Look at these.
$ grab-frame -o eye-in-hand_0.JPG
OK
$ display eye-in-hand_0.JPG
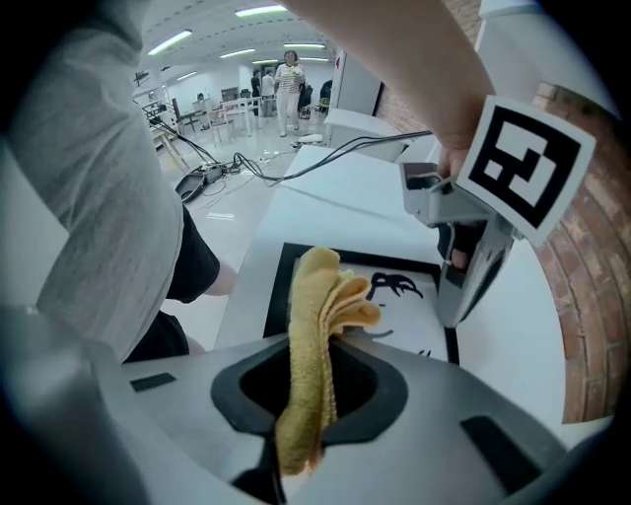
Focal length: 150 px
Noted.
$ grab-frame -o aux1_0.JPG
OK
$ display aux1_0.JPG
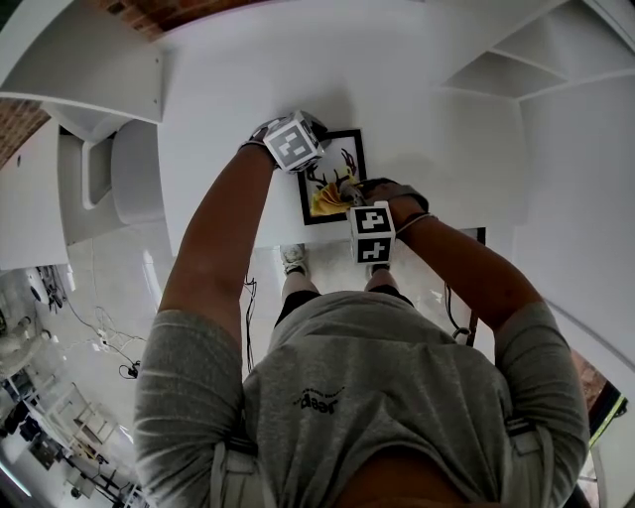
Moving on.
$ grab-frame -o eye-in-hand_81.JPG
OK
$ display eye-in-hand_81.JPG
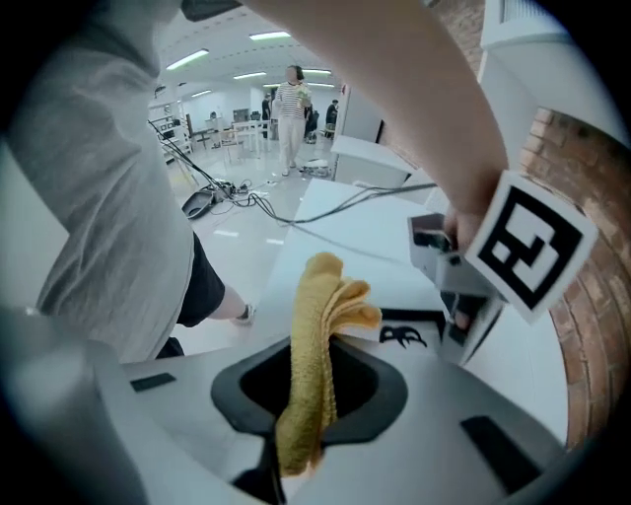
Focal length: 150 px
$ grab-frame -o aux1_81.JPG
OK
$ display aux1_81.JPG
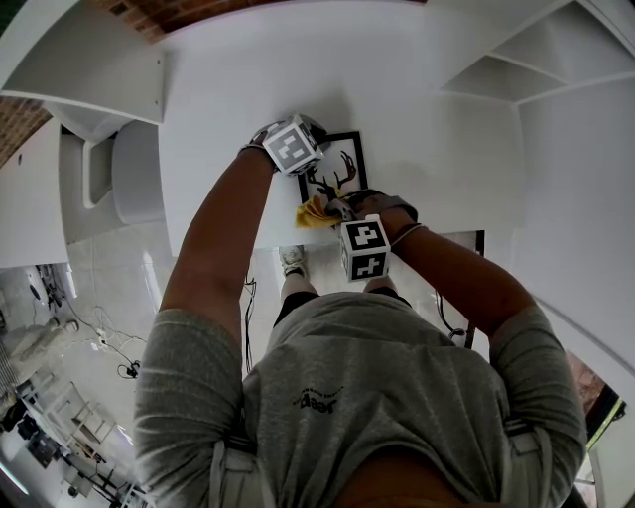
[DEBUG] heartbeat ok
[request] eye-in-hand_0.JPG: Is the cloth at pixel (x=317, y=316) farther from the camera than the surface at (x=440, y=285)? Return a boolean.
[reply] False
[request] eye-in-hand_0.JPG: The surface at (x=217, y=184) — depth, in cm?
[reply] 136.3 cm
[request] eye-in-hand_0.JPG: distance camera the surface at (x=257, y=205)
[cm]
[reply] 123.6 cm
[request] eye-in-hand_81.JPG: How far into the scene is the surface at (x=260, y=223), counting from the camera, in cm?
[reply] 133.2 cm
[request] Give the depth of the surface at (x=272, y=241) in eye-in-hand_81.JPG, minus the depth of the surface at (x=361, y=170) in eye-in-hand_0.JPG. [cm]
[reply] 91.1 cm
